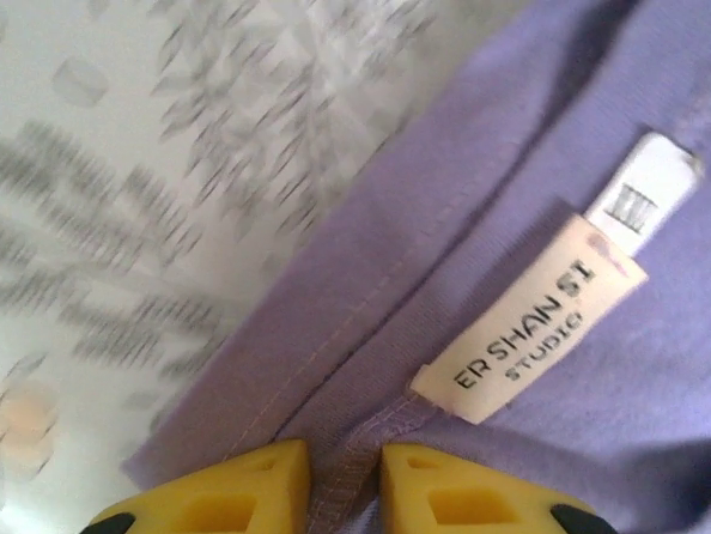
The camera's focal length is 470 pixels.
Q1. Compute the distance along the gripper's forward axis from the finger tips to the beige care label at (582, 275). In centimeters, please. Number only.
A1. 1.0

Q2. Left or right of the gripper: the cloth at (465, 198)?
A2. right

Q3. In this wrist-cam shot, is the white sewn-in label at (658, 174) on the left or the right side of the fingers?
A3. right

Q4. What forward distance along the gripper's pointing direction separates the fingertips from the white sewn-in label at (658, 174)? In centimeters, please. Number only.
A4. 1.8

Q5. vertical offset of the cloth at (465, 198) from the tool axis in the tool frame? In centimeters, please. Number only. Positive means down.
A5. -4.9

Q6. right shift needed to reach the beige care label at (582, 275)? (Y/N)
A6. Y

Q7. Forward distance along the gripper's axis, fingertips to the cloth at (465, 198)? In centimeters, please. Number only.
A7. 1.5

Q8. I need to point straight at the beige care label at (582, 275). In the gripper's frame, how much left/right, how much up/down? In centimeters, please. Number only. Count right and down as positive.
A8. (4.5, -3.6)

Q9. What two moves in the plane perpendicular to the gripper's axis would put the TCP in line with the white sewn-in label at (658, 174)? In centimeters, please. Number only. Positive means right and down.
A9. (5.9, -5.3)

